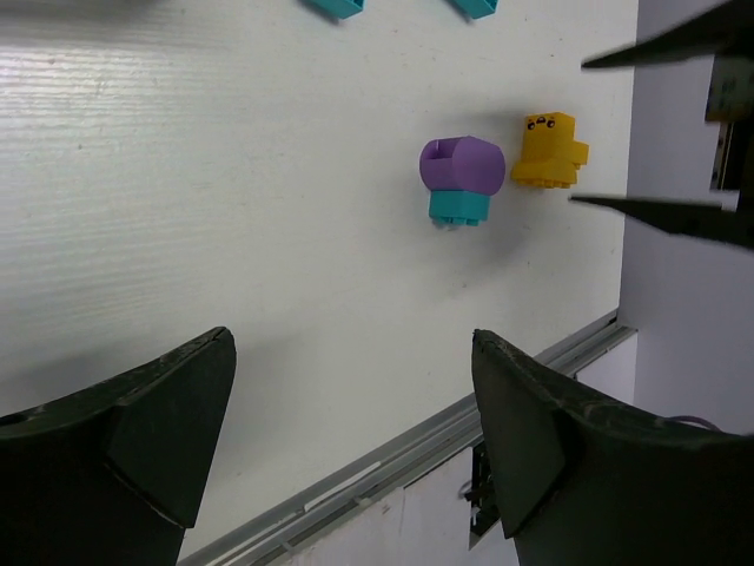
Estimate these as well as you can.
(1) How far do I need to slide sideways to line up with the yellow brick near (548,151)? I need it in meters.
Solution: 0.161 m right
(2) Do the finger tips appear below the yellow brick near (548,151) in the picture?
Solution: yes
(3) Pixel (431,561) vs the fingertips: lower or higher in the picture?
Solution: lower
